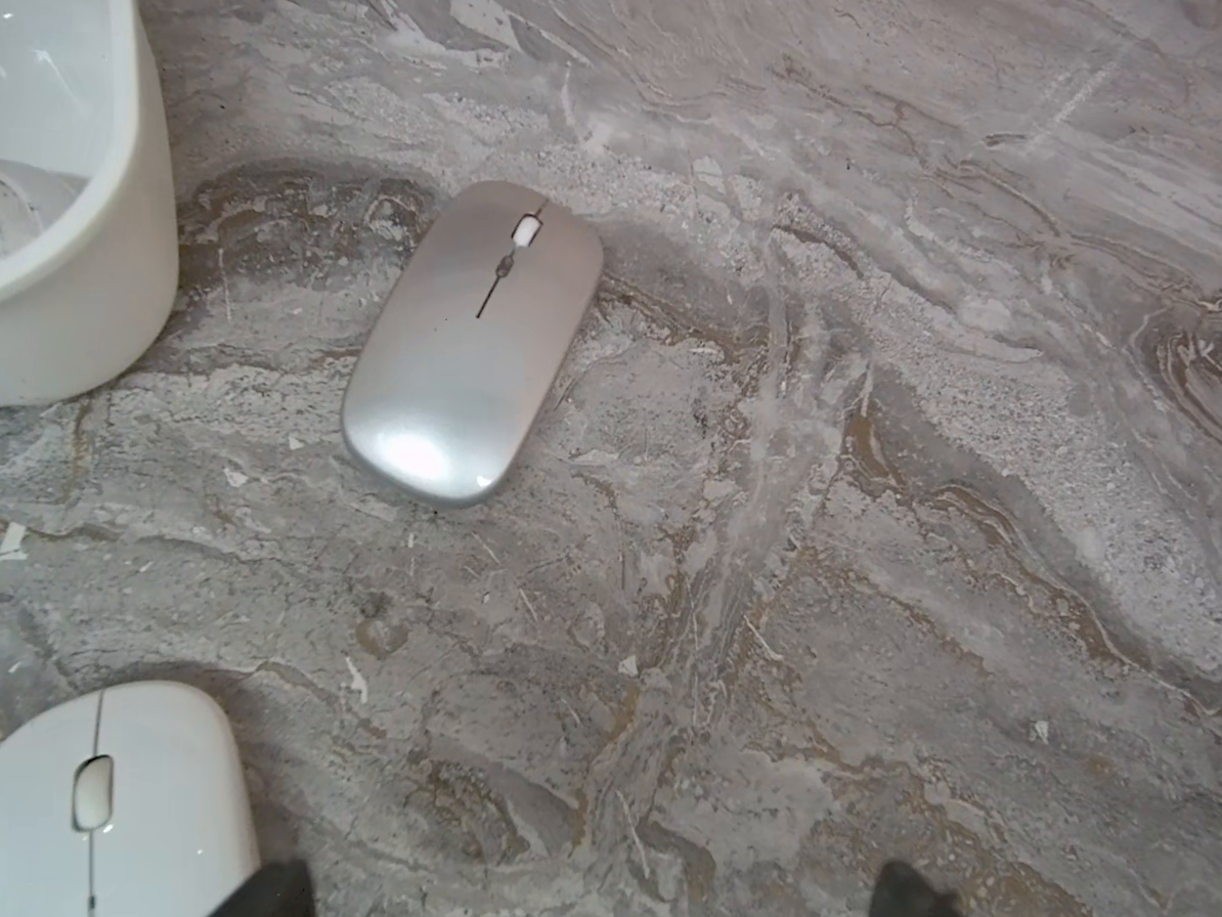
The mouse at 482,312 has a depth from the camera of 21.4 cm.
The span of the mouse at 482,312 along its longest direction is 10.7 cm.
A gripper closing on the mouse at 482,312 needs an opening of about 5.7 cm.
